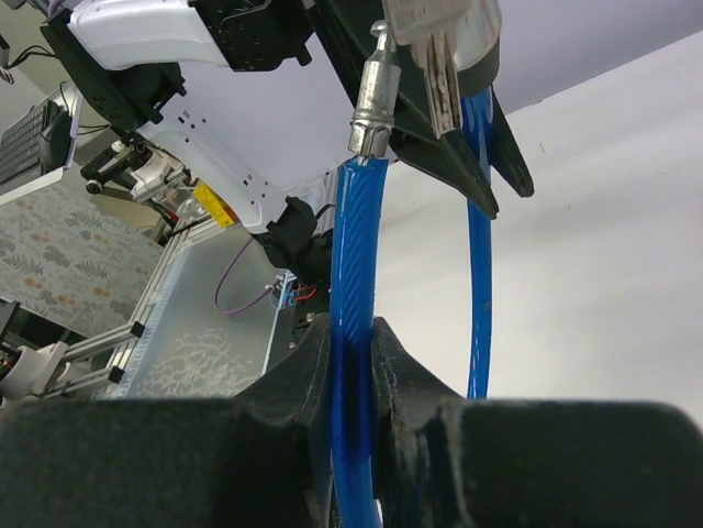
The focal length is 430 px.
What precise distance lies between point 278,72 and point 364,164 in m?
0.743

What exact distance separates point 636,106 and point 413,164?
1.740 feet

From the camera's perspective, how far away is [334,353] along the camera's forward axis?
0.118m

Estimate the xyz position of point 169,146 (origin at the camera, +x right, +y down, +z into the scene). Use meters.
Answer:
(-0.218, -0.143, 0.502)

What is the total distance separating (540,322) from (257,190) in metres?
0.381

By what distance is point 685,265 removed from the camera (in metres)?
0.421

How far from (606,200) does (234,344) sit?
58.2cm

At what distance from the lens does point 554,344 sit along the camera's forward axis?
44.0cm

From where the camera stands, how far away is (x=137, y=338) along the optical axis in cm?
89.8

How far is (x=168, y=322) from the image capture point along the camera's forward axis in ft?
2.863

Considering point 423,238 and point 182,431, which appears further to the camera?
point 423,238

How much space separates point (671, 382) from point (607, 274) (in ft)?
0.421

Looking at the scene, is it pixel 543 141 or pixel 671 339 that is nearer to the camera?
pixel 671 339

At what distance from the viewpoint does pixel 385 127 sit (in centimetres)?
11.1

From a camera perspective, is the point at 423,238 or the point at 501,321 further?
the point at 423,238

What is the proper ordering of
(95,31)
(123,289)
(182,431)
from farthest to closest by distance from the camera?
(123,289), (95,31), (182,431)

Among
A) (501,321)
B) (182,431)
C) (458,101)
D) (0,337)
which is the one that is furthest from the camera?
(0,337)

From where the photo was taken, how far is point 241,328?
0.735m

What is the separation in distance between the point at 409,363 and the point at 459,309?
17.59 inches

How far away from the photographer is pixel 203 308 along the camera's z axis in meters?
0.838

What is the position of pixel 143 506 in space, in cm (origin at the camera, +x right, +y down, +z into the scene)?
(-1.5, 1.7, 3.0)

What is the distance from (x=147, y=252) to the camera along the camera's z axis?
2.447m

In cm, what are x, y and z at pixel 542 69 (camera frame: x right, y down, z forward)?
(32.0, -34.1, 73.0)
